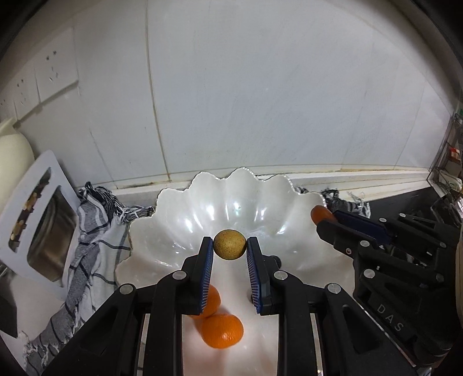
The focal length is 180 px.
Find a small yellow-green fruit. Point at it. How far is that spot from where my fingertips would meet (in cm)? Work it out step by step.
Where the fingertips would meet: pixel (229, 242), depth ≈ 13.1 cm
Small yellow-green fruit: pixel (229, 242), depth ≈ 11.0 cm
Ahead = object depth - fingertip depth = 11.0 - 13.1 = -2.1 cm
Right of the fingertips ≈ 0.0 cm
Down from the fingertips ≈ -0.6 cm
Straight-line distance = √(ahead² + right² + down²) = √((-2.1)² + 0.0² + (-0.6)²) = 2.2 cm
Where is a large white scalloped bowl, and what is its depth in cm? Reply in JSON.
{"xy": [267, 210], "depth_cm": 27.0}
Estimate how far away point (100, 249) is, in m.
0.213
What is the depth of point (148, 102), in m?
0.186
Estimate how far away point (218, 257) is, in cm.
23.1
